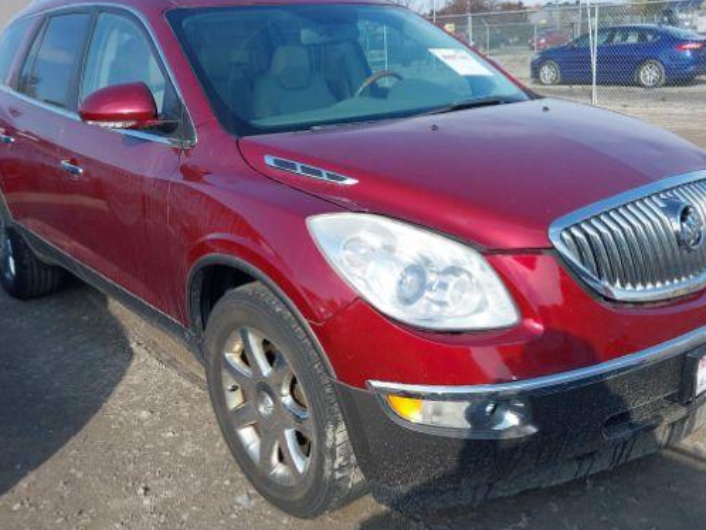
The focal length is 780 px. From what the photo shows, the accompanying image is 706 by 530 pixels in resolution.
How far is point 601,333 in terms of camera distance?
2276mm

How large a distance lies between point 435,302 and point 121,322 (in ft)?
10.4

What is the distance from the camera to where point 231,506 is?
2.96 metres

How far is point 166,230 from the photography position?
10.3 feet

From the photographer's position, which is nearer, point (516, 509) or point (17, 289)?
point (516, 509)

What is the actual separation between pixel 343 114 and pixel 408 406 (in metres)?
1.39

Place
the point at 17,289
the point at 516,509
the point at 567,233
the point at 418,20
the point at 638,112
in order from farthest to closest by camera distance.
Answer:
the point at 638,112, the point at 17,289, the point at 418,20, the point at 516,509, the point at 567,233

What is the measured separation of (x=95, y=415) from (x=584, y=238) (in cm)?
252

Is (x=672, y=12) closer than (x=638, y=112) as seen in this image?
No

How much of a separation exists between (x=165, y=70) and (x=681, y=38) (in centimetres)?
1625

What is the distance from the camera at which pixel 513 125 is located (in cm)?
300

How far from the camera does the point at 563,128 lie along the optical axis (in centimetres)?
297

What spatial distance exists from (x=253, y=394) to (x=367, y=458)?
617 mm

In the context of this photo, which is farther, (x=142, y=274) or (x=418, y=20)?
(x=418, y=20)

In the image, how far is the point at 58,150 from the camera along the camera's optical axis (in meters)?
4.02

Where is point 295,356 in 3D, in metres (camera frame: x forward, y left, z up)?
(2.50, 0.18, -0.29)

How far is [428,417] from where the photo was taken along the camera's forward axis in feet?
7.45

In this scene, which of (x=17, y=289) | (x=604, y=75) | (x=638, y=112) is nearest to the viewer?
(x=17, y=289)

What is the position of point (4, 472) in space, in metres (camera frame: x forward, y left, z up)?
(3.30, 1.46, -0.87)

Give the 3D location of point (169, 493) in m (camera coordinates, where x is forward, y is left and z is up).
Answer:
(3.08, 0.72, -0.90)

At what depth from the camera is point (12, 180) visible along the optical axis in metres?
4.79

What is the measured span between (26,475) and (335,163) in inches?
74.9

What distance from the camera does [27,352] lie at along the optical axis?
14.9ft
